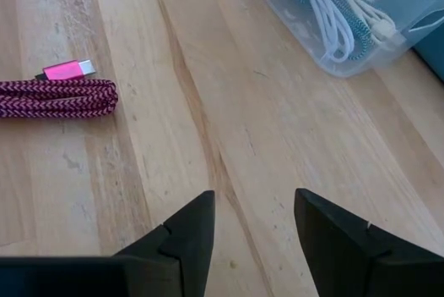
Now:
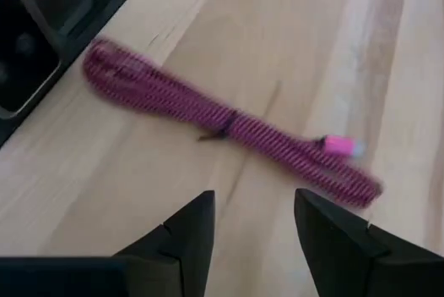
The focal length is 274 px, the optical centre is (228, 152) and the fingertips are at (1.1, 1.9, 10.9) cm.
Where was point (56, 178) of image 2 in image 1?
out of view
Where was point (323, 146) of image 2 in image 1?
[48, 78]
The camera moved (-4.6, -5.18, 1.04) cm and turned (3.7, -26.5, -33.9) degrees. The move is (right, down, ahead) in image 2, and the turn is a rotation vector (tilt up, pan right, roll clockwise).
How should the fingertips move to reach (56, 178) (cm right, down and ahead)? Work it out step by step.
In image 1: out of view, so can't triangulate
Depth by eye ≈ 13.1 cm
Right of the camera = (x − centre x) × depth / focal length = (56 − 228) × 13.1 / 274 = -8.2 cm
Down from the camera = (y − centre y) × depth / focal length = (178 − 152) × 13.1 / 274 = 1.2 cm
From the fingertips = (right, down, depth) − fingertips = (-8.2, 1.2, 13.1) − (1.1, 1.9, 10.9) = (-9.3, -0.7, 2.2) cm
Would closing now pinch that exact spot? no
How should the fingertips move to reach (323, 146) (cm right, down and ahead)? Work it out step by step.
In image 1: (48, 78)
Lens distortion: small
With the camera's turn undone = (48, 78) rotated by (-3.7, 26.5, 33.9) degrees = (245, 63)
Disparity in y = 63 − 146 = -83 px
Pixels from centre = 63 − 152 = -89 px
Depth = (focal length × move down − pixels from centre × move ahead) / disparity = (274 × (-5.18) − (-89) × 1.04) / (-83) = (-1419.32 − (-92.56)) / (-83) = -1326.76 / (-83) = 16.0 cm
Right of the camera = (x − centre x) × depth / focal length = (323 − 228) × 16.0 / 274 = 5.5 cm
Down from the camera = (y − centre y) × depth / focal length = (146 − 152) × 16.0 / 274 = -0.4 cm
From the fingertips = (right, down, depth) − fingertips = (5.5, -0.4, 16.0) − (1.1, 1.9, 10.9) = (4.4, -2.3, 5.1) cm
Would closing now pinch that exact spot? no
